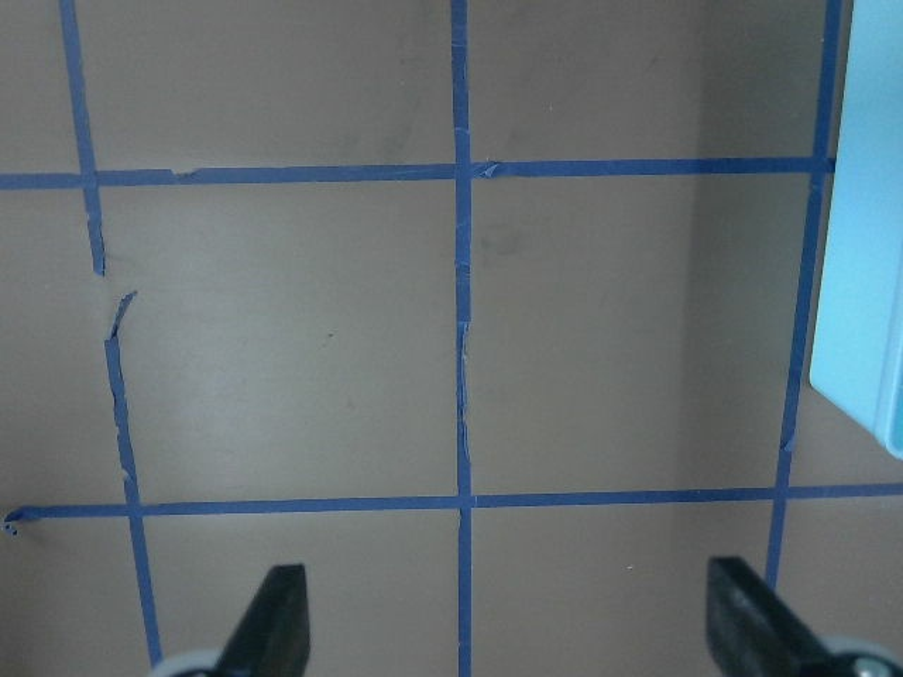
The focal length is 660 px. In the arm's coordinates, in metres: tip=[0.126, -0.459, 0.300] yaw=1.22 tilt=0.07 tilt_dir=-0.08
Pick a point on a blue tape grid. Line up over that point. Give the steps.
Blue tape grid: pixel (89, 179)
Where the gripper would land: (464, 345)
Gap right in the picture ≈ -0.245 m
Gap up in the picture ≈ 0.118 m
Picture right, in the arm's axes = (cos(yaw), sin(yaw)) = (cos(1.22), sin(1.22)) = (0.344, 0.939)
Picture up, in the arm's axes = (-sin(yaw), cos(yaw)) = (-0.939, 0.344)
Move = gap right * picture right + gap up * picture up = -0.245 * (0.344, 0.939) + 0.118 * (-0.939, 0.344) = (-0.195, -0.189) m
Target = tip + move = (0.126, -0.459) + (-0.195, -0.189) = (-0.069, -0.648) m
Distance to move = sqrt((-0.195)^2 + (-0.189)^2) = 0.272 m
Lined up before the move (within 0.02 m)? 0.272 >= 0.02, so no
